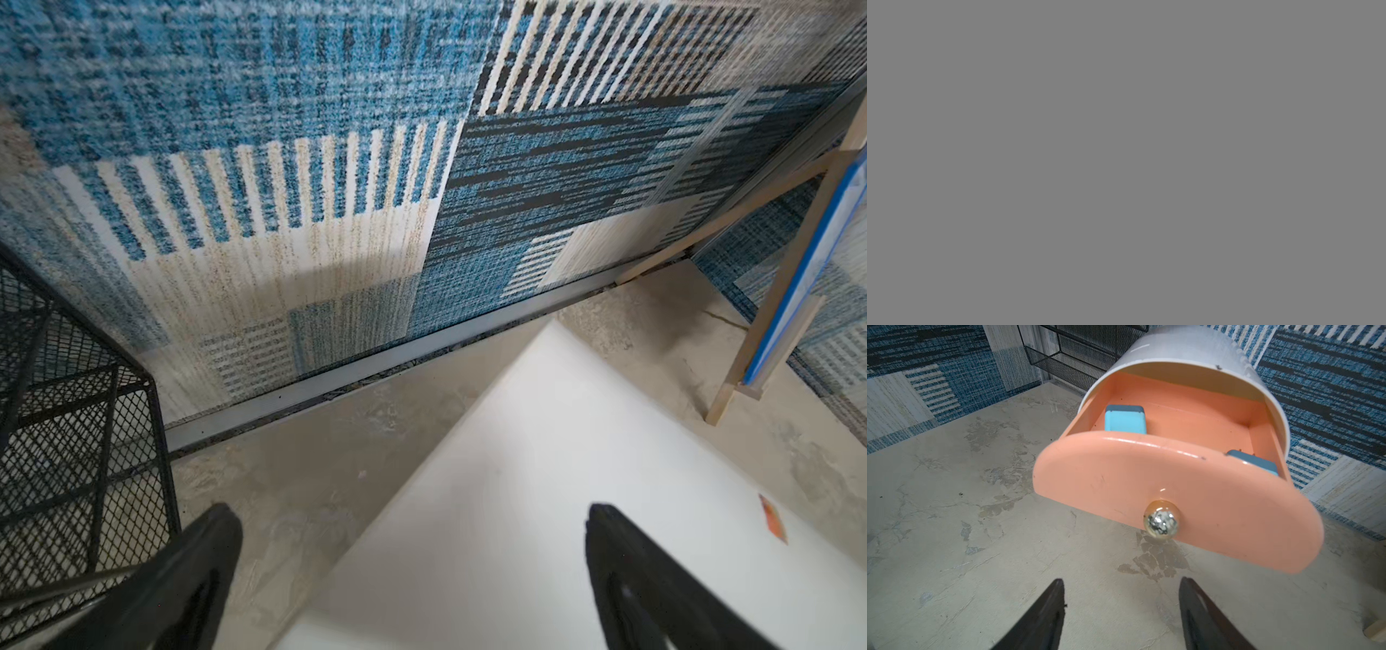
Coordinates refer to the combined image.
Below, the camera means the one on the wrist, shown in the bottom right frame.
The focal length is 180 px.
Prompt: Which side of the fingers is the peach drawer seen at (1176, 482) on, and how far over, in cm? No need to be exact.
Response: right 3

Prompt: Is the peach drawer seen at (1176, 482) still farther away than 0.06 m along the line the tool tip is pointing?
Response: No.

